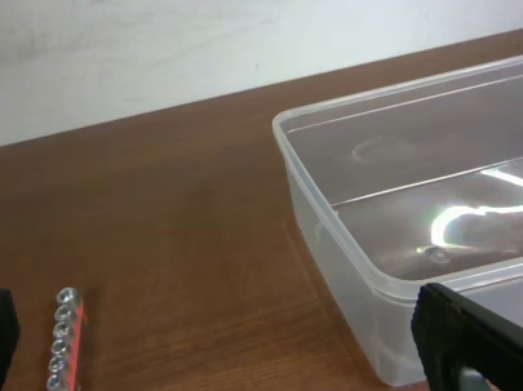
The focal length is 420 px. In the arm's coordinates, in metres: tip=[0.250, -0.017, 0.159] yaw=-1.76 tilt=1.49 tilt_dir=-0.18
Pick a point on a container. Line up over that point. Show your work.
Container: at (459, 167)
Going straight down, the gripper lands: below the image
Error right in the image ≈ 0.192 m
Error up in the image ≈ 0.253 m
Image right, in the arm's axes = (cos(yaw), sin(yaw)) = (cos(-1.76), sin(-1.76)) = (-0.188, -0.982)
Image up, in the arm's axes = (-sin(yaw), cos(yaw)) = (0.982, -0.188)
Move = error right × image right + error up × image up = 0.192 × (-0.188, -0.982) + 0.253 × (0.982, -0.188) = (0.212, -0.236) m
Goal = tip + move = (0.250, -0.017) + (0.212, -0.236) = (0.462, -0.253) m
Length of the move = √(0.212² + (-0.236)²) = 0.317 m
Already lined up (within 0.02 m)? 0.317 ≥ 0.02, so no
